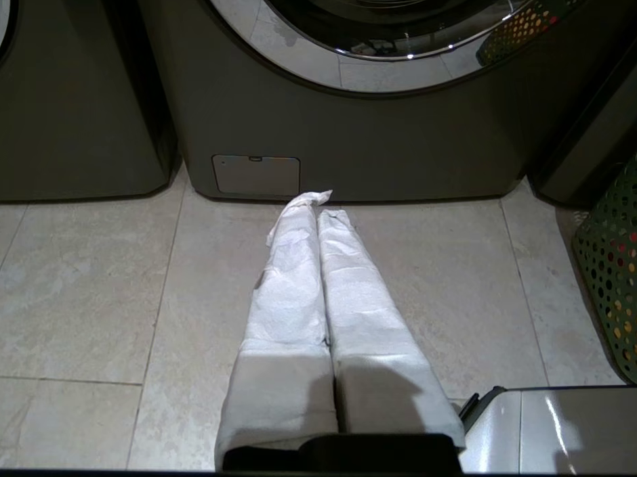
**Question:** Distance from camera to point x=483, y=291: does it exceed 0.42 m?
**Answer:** Yes

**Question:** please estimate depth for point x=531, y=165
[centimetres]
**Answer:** 96.5 cm

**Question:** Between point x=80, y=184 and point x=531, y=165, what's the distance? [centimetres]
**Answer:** 92.9 cm

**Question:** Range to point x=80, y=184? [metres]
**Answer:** 0.833 m

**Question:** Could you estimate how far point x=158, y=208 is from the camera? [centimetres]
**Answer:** 89.6 cm

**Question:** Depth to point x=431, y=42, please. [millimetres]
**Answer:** 616 mm

